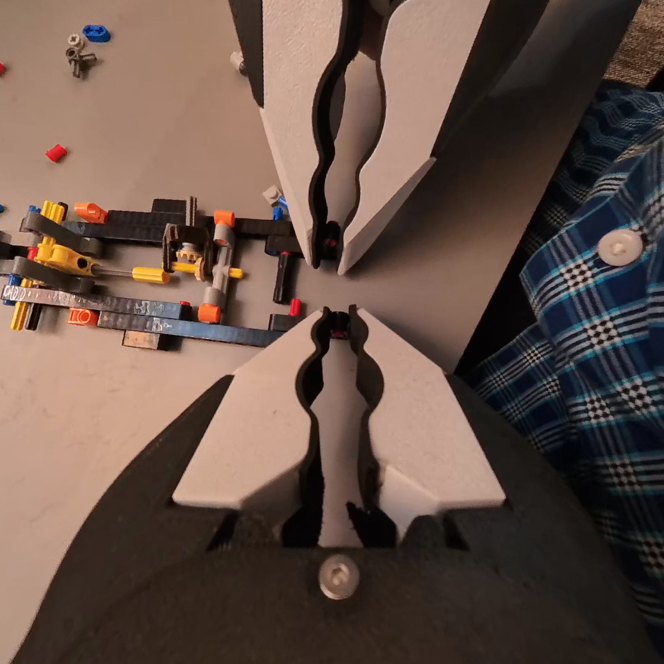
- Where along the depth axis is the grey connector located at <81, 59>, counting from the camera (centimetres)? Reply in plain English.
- The distance from the camera to the grey connector located at <81, 59> is 20.9 centimetres.
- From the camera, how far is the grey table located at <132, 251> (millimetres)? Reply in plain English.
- Measured from the camera, the grey table located at <132, 251> is 187 millimetres away.
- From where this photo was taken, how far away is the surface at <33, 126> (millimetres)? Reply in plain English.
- Looking through the camera, the surface at <33, 126> is about 212 millimetres away.
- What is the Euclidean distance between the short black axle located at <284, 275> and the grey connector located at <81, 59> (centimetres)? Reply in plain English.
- The distance of the short black axle located at <284, 275> from the grey connector located at <81, 59> is about 18.8 centimetres.
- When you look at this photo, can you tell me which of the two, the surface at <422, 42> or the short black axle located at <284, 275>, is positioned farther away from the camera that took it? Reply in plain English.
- In terms of distance to the camera, between the surface at <422, 42> and the short black axle located at <284, 275> the larger belongs to the short black axle located at <284, 275>.
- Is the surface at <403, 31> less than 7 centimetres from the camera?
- no
